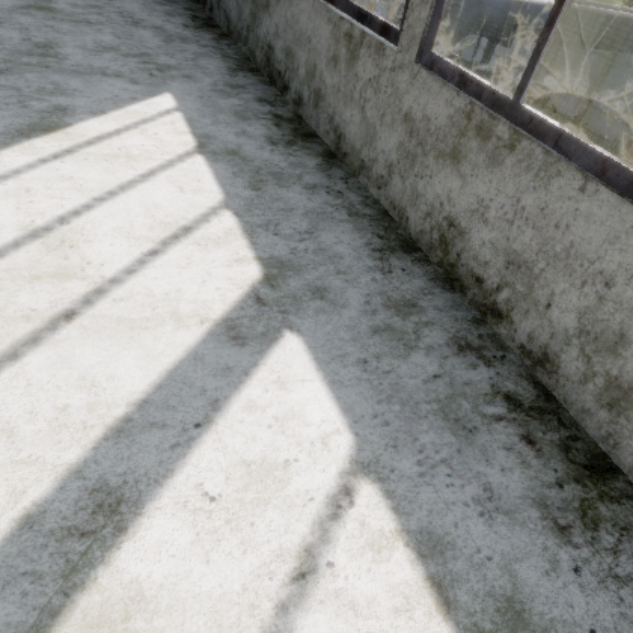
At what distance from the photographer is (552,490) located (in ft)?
5.68

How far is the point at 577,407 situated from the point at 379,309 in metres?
0.95

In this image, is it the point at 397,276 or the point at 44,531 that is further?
the point at 397,276

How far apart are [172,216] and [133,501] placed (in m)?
1.65

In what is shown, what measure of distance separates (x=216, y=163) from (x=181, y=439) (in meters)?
2.13

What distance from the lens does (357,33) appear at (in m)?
3.22

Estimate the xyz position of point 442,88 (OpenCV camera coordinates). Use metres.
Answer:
(0.64, -1.16, 2.56)

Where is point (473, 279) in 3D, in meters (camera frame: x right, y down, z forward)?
(0.80, -0.18, 2.49)

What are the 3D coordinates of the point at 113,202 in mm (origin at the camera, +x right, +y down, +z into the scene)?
(-1098, -608, 2618)

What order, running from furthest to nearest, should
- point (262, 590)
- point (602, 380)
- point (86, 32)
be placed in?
point (86, 32), point (602, 380), point (262, 590)

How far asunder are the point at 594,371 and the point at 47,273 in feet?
7.62

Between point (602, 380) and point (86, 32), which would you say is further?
point (86, 32)

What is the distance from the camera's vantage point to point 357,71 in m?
3.27

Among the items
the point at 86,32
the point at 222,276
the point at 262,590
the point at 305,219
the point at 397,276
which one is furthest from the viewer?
the point at 86,32

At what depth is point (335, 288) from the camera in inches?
94.8

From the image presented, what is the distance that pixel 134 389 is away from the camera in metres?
1.72

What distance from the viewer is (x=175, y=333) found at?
6.46ft

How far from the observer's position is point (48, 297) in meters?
1.99

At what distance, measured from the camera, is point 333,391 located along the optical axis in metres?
1.89

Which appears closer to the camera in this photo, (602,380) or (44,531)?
(44,531)

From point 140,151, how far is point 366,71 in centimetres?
153

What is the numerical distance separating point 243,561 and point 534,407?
4.47 ft

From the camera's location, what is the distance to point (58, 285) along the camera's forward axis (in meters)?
2.05
